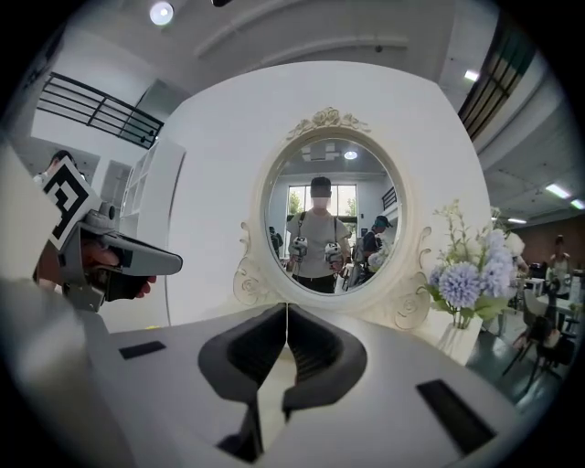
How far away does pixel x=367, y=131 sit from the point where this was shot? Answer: Around 36.2 cm
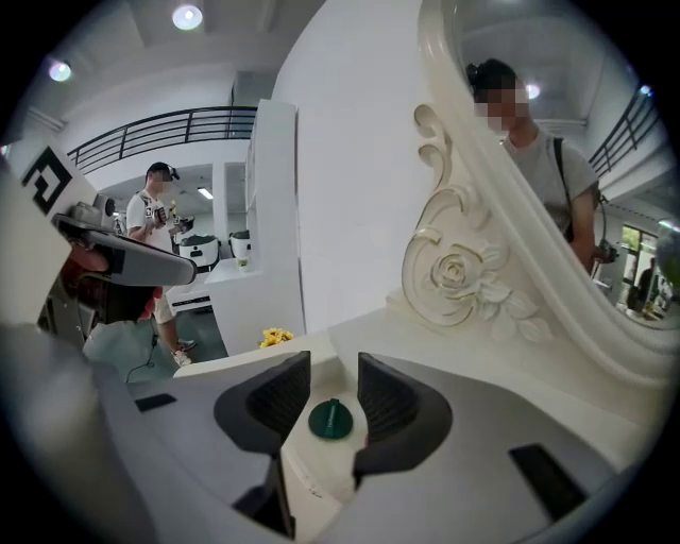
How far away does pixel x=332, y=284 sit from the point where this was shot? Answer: Around 67.4 cm
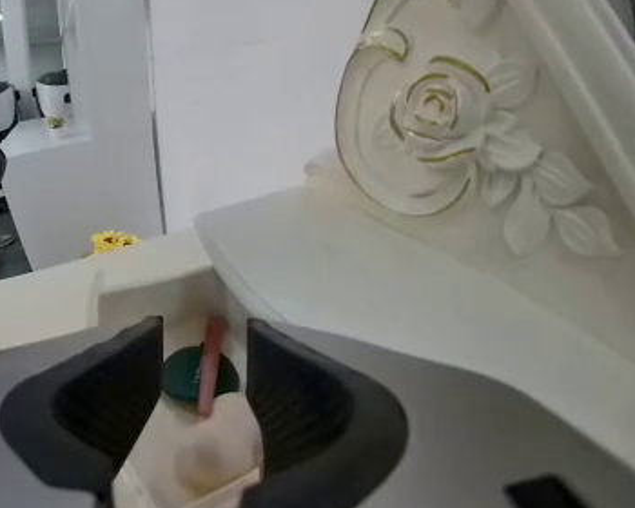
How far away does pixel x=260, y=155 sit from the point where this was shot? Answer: Around 44.0 cm
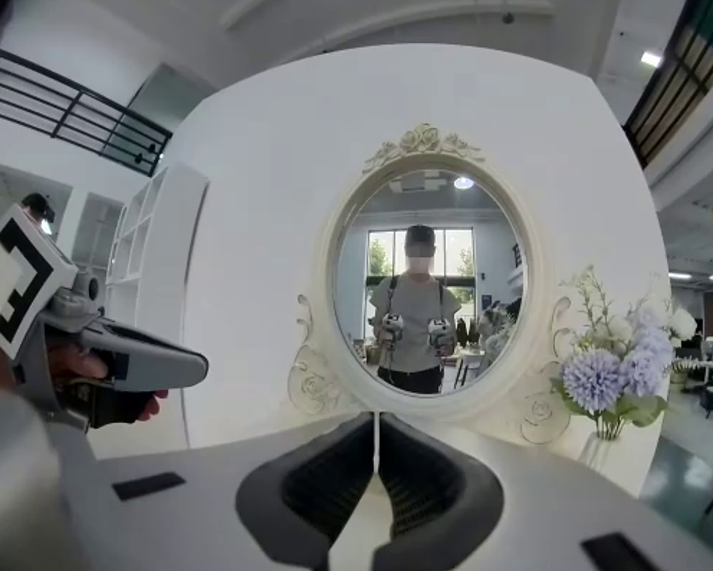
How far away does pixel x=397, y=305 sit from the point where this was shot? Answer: Around 49.7 cm
